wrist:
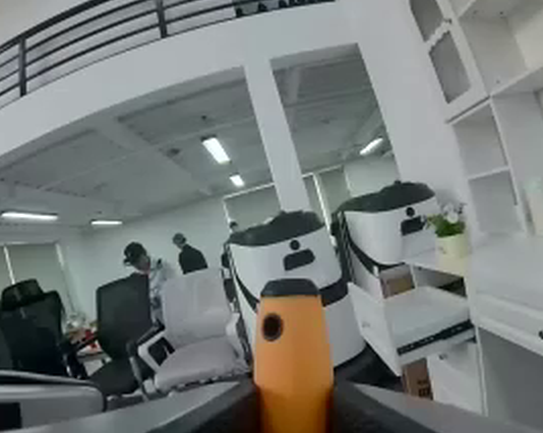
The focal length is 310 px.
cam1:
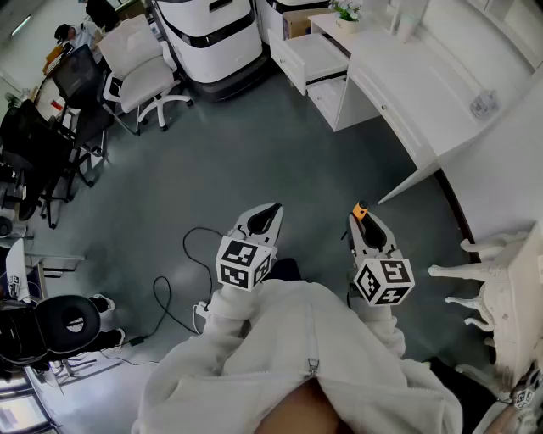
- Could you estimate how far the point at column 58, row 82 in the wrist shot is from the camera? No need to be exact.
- 2.4 meters.
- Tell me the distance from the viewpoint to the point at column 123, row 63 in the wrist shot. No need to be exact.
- 2.4 meters.
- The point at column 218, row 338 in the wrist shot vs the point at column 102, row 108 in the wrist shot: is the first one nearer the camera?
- Yes.
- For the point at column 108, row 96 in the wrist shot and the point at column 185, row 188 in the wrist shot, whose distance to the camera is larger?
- The point at column 185, row 188 in the wrist shot.
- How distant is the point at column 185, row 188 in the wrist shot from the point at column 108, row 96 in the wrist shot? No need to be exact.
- 2.8 meters.
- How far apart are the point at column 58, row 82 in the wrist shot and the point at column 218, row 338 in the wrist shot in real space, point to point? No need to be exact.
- 2.5 meters.
